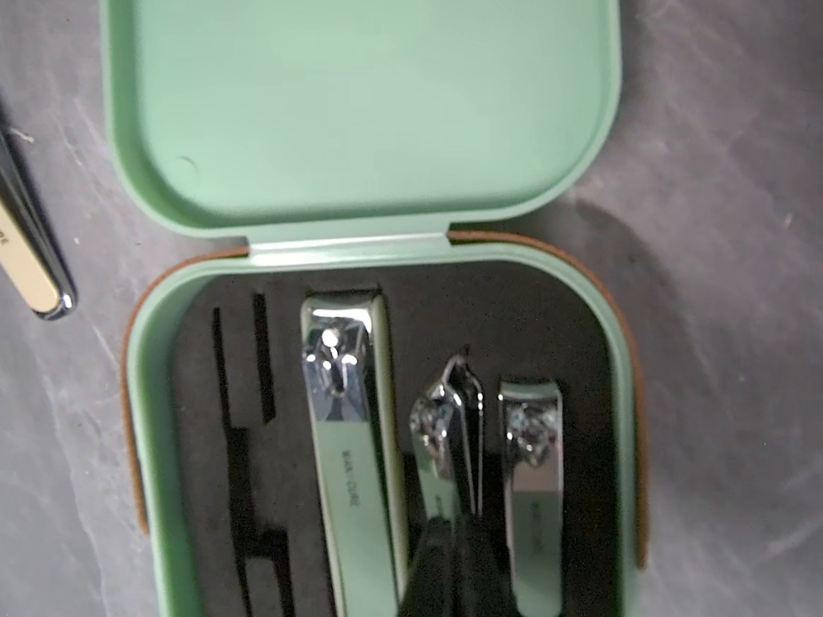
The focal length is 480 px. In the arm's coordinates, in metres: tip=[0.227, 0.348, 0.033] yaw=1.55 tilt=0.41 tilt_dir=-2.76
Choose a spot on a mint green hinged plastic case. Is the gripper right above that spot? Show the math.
Mint green hinged plastic case: pixel (152, 445)
Going straight down, the gripper lands at: (435, 519)
Gap right in the image: about -0.070 m
Gap up in the image: about 0.009 m
Image right, in the arm's axes = (cos(yaw), sin(yaw)) = (cos(1.55), sin(1.55)) = (0.021, 1.000)
Image up, in the arm's axes = (-sin(yaw), cos(yaw)) = (-1.000, 0.021)
Move = gap right * image right + gap up * image up = -0.070 * (0.021, 1.000) + 0.009 * (-1.000, 0.021) = (-0.010, -0.070) m
Target = tip + move = (0.227, 0.348) + (-0.010, -0.070) = (0.217, 0.278) m
Distance to move = sqrt((-0.010)^2 + (-0.070)^2) = 0.071 m
Lined up (within 0.02 m)? 0.071 >= 0.02, so no
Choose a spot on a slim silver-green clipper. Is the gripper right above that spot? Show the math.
Slim silver-green clipper: pixel (439, 433)
Going straight down, the gripper lands at: (435, 519)
Gap right in the image: about 0.001 m
Gap up in the image: about 0.019 m
Image right, in the arm's axes = (cos(yaw), sin(yaw)) = (cos(1.55), sin(1.55)) = (0.021, 1.000)
Image up, in the arm's axes = (-sin(yaw), cos(yaw)) = (-1.000, 0.021)
Move = gap right * image right + gap up * image up = 0.001 * (0.021, 1.000) + 0.019 * (-1.000, 0.021) = (-0.019, 0.001) m
Target = tip + move = (0.227, 0.348) + (-0.019, 0.001) = (0.208, 0.349) m
Distance to move = sqrt((-0.019)^2 + 0.001^2) = 0.019 m
Lined up (within 0.02 m)? 0.019 < 0.02, so yes
